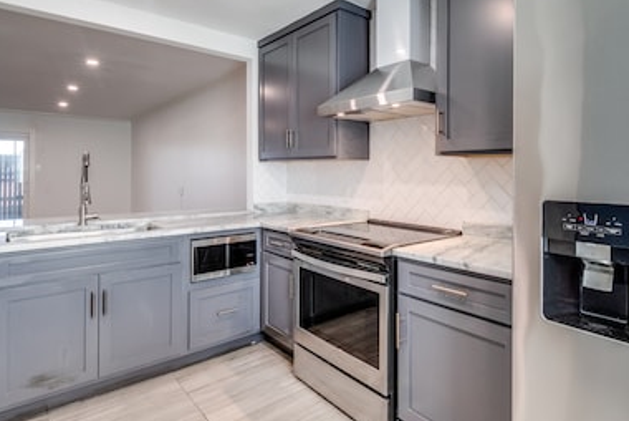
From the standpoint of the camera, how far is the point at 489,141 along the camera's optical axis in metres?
1.76

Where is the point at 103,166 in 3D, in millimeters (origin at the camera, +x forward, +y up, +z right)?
(8125, 959, -4263)

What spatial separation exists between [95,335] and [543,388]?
2293mm

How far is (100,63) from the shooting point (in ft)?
14.2

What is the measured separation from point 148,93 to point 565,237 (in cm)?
610

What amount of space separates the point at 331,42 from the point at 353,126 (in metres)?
0.62

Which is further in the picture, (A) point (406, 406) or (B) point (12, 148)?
(B) point (12, 148)

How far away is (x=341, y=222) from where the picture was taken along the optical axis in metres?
2.75

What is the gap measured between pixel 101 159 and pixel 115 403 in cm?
692

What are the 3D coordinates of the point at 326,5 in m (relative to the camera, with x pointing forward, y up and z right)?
(2.65, 1.49, 0.10)

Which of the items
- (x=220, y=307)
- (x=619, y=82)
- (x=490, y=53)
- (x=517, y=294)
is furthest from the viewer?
(x=220, y=307)

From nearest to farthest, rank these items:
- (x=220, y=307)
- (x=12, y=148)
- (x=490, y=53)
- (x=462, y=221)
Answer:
(x=490, y=53), (x=462, y=221), (x=220, y=307), (x=12, y=148)

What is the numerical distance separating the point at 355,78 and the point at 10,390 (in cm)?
267

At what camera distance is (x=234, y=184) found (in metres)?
5.01

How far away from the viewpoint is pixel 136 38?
3235mm

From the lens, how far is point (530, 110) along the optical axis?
43.7 inches

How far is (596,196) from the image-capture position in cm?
99

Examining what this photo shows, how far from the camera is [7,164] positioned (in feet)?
23.7

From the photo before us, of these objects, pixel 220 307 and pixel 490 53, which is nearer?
pixel 490 53

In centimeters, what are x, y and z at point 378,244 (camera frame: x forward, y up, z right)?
(200, -16, 34)

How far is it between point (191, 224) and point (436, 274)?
6.16 feet

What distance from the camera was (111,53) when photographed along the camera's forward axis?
3952mm

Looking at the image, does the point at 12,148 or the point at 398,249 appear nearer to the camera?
the point at 398,249
